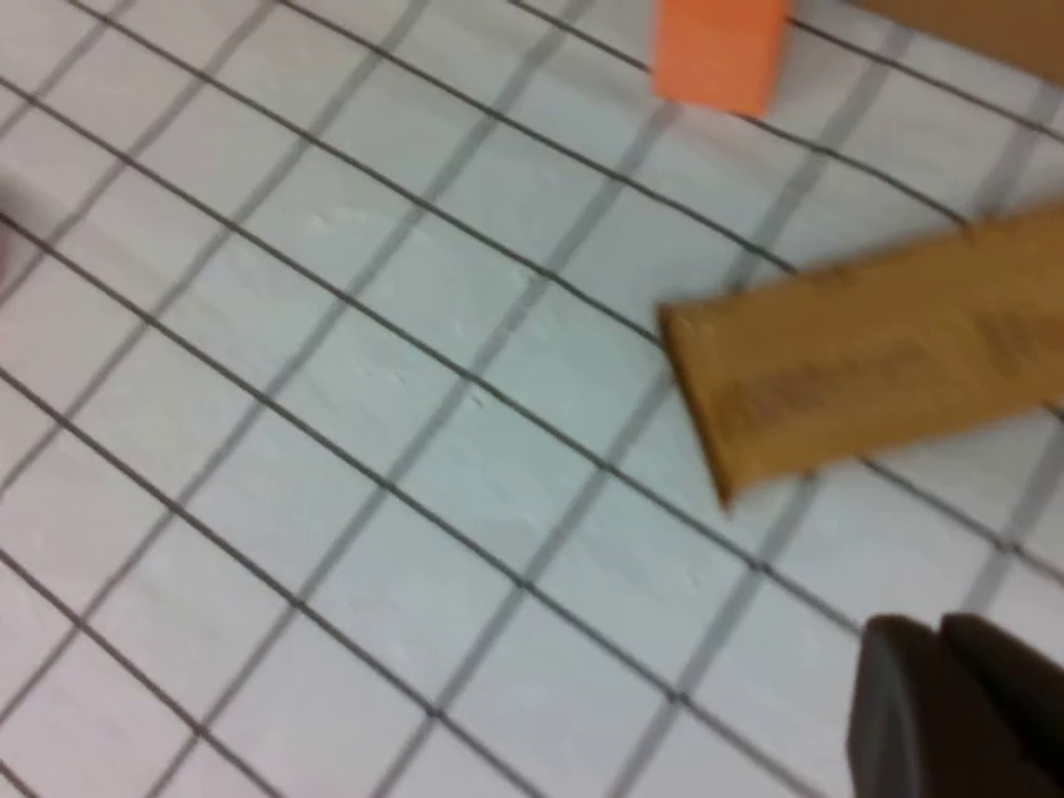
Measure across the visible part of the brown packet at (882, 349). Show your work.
Real size ≈ 5.1 cm
Opposite edges: (859, 258), (907, 442)
Size in the image = √((907 − 859)² + (442 − 258)²) = 190 px
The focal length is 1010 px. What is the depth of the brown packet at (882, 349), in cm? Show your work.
Distance from the camera = focal length × real size / size in the image = 1010 × 5.1 / 190 = 27.1 cm
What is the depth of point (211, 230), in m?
0.320
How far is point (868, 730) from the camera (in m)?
0.111
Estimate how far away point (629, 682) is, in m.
0.254
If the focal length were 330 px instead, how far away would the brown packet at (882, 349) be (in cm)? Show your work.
Distance from the camera = focal length × real size / size in the image = 330 × 5.1 / 190 = 8.9 cm
